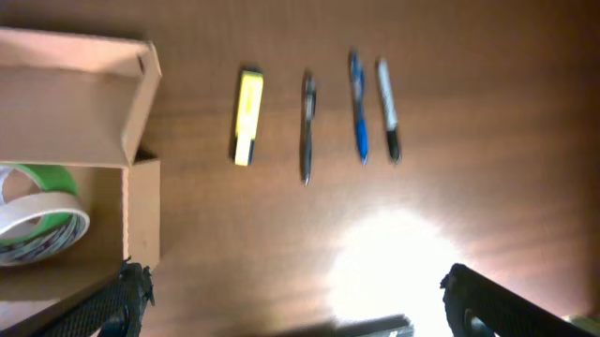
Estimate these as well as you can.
need to line up on the box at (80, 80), how much each way
Give it in centimeters. -> Jog 24.0 cm to the left and 2.2 cm up.
What move in the plane normal to the approach direction makes the tool tip face the dark pen at (309, 80) head-on (centimeters)? -> Slide 1.4 cm to the right and 1.0 cm up.
The blue pen at (357, 70) closer than 30 cm to the fingertips? (Y/N) -> N
The box: how far in front of the fingers, along the direction the hand points (centimeters)? -> Around 26.7 cm forward.
